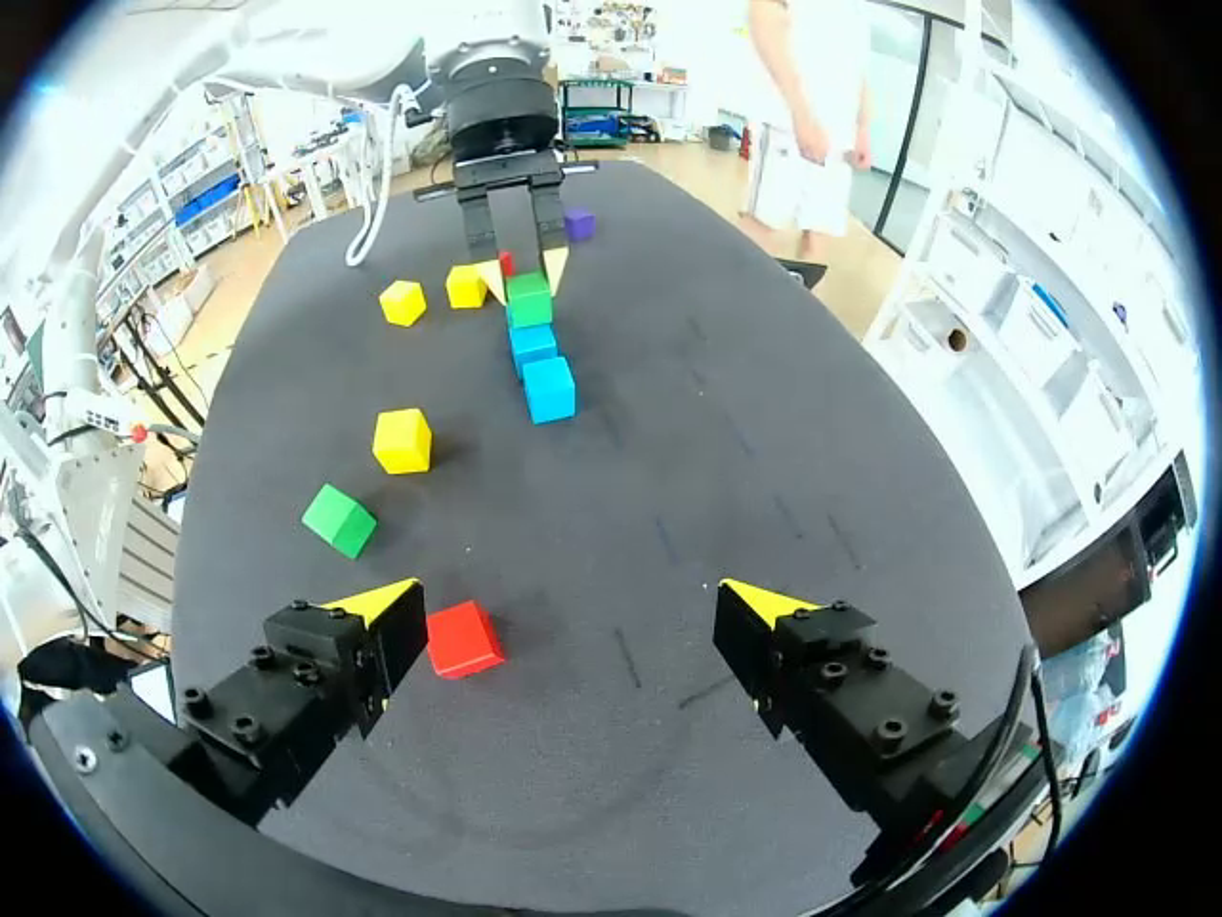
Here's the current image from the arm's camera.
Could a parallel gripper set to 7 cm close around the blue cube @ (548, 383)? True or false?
True
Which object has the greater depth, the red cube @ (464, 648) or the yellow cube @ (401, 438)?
The yellow cube
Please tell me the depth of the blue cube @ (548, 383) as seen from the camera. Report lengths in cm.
Approx. 25.8 cm
